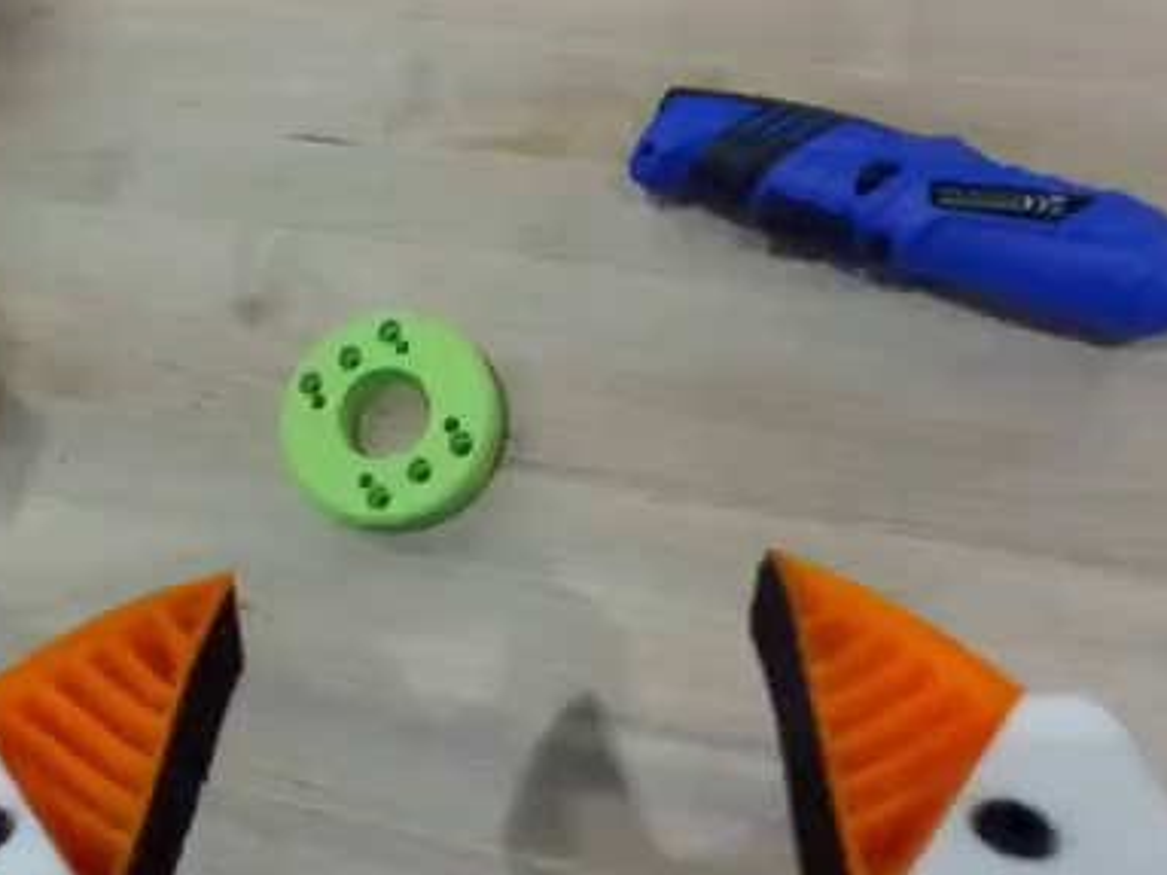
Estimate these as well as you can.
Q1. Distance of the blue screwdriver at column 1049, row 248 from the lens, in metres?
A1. Approximately 0.377 metres.

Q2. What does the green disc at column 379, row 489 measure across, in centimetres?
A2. My estimate is 8.7 centimetres.

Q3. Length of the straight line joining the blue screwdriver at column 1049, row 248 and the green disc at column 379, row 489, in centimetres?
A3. Looks like 25.2 centimetres.

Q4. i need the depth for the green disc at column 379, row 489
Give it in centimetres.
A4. Approximately 43.8 centimetres.

